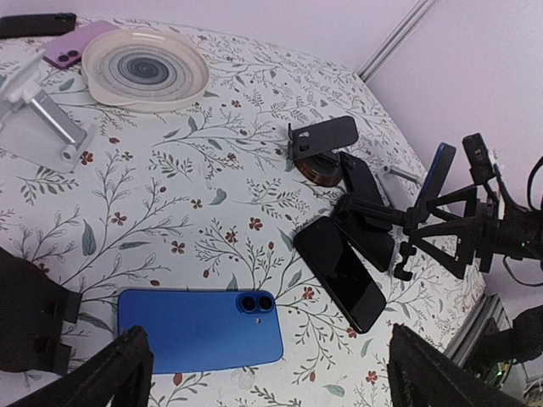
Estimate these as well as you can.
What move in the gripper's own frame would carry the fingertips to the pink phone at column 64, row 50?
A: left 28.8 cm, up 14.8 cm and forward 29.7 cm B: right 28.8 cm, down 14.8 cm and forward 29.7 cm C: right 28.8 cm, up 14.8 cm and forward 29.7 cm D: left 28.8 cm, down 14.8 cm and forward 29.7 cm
A

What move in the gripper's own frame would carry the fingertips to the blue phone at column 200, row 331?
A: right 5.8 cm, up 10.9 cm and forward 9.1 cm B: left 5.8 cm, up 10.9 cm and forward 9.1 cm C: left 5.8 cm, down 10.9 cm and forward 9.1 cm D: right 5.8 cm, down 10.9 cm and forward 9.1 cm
C

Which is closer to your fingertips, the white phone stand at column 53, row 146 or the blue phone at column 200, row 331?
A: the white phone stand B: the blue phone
B

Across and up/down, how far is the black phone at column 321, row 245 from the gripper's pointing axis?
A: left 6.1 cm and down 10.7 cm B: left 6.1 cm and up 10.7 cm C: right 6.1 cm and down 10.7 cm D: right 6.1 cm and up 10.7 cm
C

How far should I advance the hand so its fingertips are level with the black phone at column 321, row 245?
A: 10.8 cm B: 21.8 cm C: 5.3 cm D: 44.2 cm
B

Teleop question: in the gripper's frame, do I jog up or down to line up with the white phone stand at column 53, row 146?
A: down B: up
B

